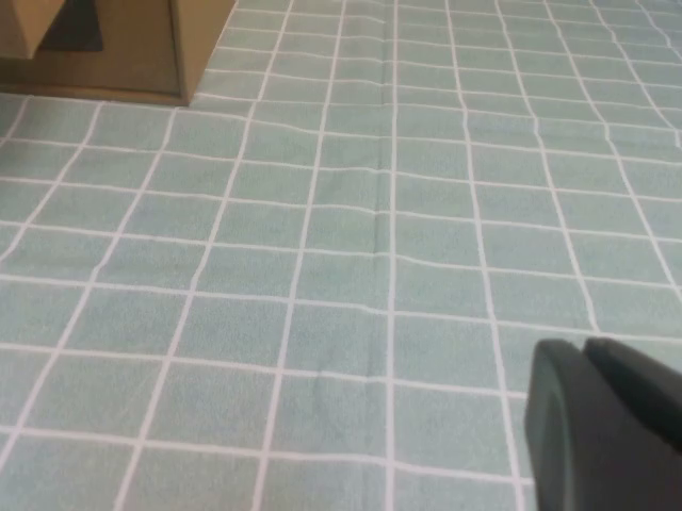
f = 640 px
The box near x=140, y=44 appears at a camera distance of 16.2 in.
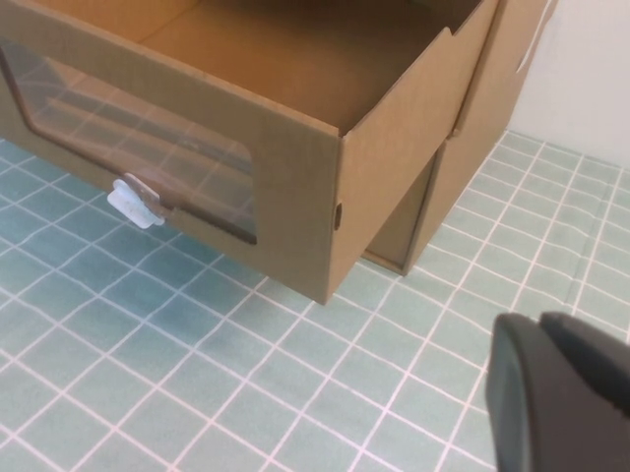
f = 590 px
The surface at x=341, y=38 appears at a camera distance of 20.2 in.
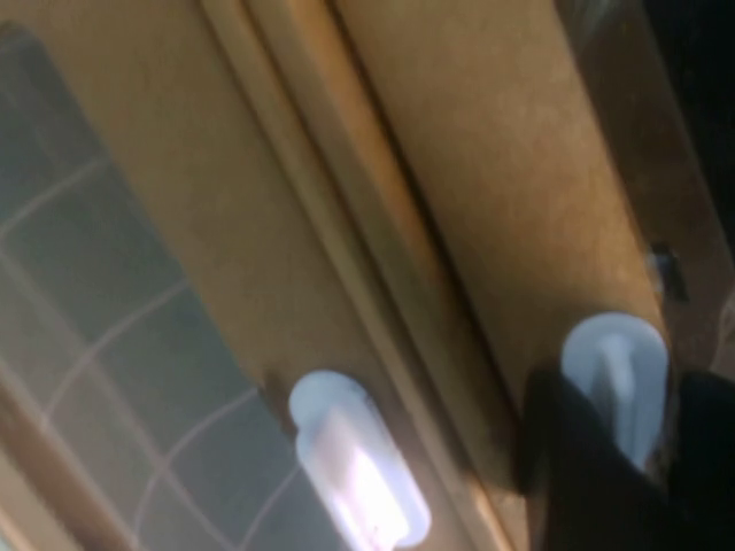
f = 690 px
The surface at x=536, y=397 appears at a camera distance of 4.0 in.
